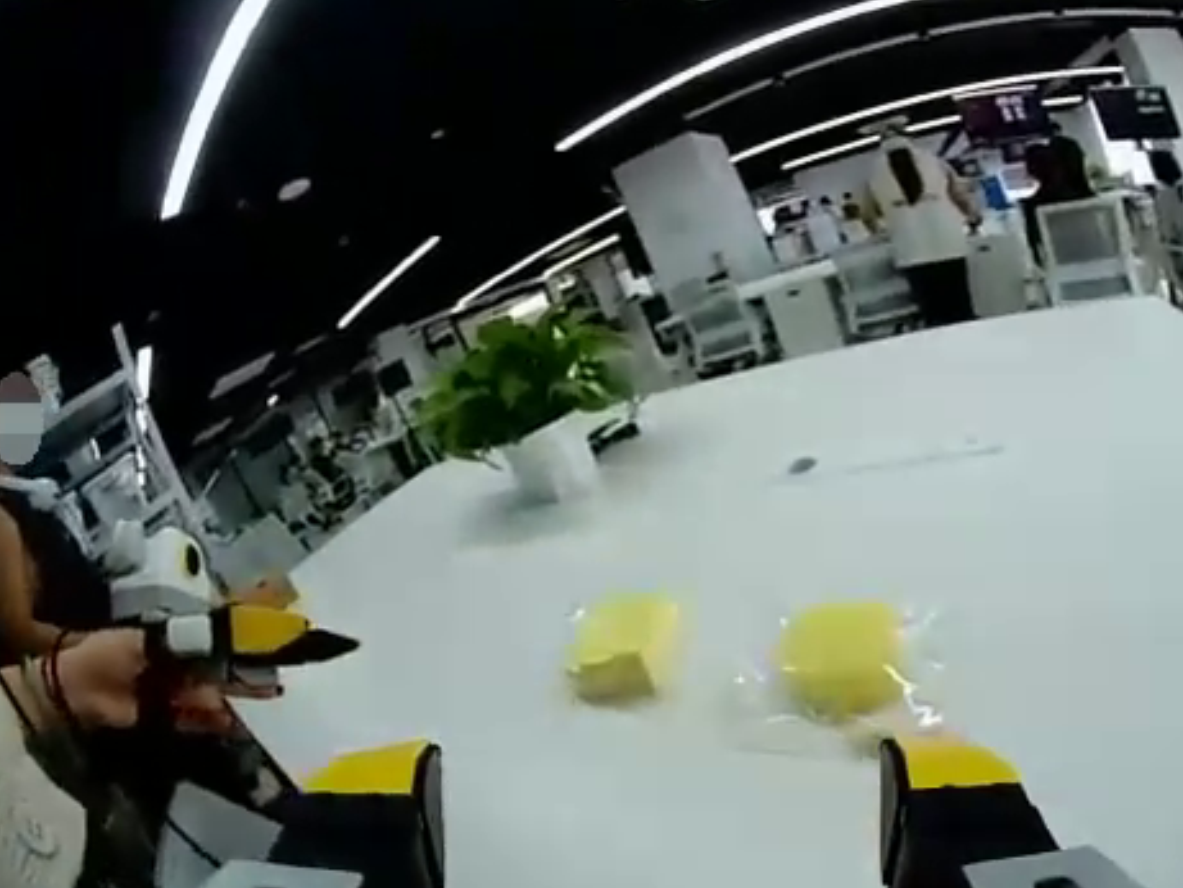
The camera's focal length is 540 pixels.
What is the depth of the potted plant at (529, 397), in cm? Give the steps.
Real size ~ 26.9 cm
Opposite edges: (501, 454), (571, 314)
Size in pixels = sqrt((571 - 501)**2 + (454 - 314)**2) = 157 px
Distance = focal length * real size / size in pixels = 540 * 26.9 / 157 = 92.5 cm
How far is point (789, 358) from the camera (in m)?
3.25
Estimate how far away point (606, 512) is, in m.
0.80
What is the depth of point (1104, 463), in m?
0.39
